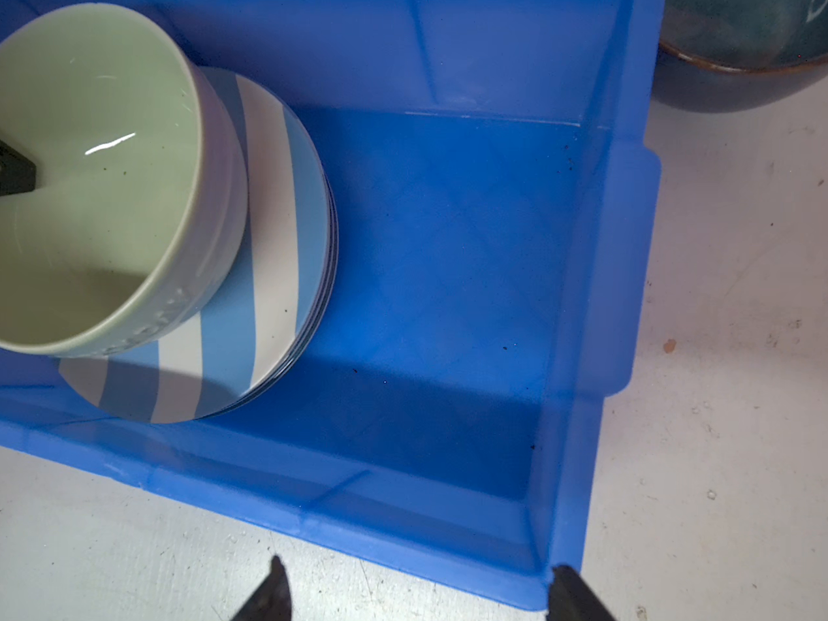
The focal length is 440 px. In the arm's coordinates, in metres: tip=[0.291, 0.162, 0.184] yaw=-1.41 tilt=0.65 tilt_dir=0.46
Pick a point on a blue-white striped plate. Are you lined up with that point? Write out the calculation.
Blue-white striped plate: at (226, 354)
Where the gripper would land, going straight down: (477, 478)
Offset right in the image ≈ -0.139 m
Offset up in the image ≈ 0.066 m
Image right, in the arm's axes = (cos(yaw), sin(yaw)) = (cos(-1.41), sin(-1.41)) = (0.160, -0.987)
Image up, in the arm's axes = (-sin(yaw), cos(yaw)) = (0.987, 0.160)
Move = offset right * image right + offset up * image up = -0.139 * (0.160, -0.987) + 0.066 * (0.987, 0.160) = (0.043, 0.148) m
Goal = tip + move = (0.291, 0.162) + (0.043, 0.148) = (0.334, 0.310) m
Length of the move = sqrt(0.043^2 + 0.148^2) = 0.154 m
Lined up (within 0.02 m)? 0.154 >= 0.02, so no
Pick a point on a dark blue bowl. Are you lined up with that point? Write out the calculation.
Dark blue bowl: at (770, 17)
Where the gripper would land, going straight down: (477, 478)
Offset right in the image ≈ 0.175 m
Offset up in the image ≈ 0.248 m
Image right, in the arm's axes = (cos(yaw), sin(yaw)) = (cos(-1.41), sin(-1.41)) = (0.160, -0.987)
Image up, in the arm's axes = (-sin(yaw), cos(yaw)) = (0.987, 0.160)
Move = offset right * image right + offset up * image up = 0.175 * (0.160, -0.987) + 0.248 * (0.987, 0.160) = (0.273, -0.133) m
Goal = tip + move = (0.291, 0.162) + (0.273, -0.133) = (0.564, 0.029) m
Length of the move = sqrt(0.273^2 + (-0.133)^2) = 0.304 m
Lined up (within 0.02 m)? 0.304 >= 0.02, so no
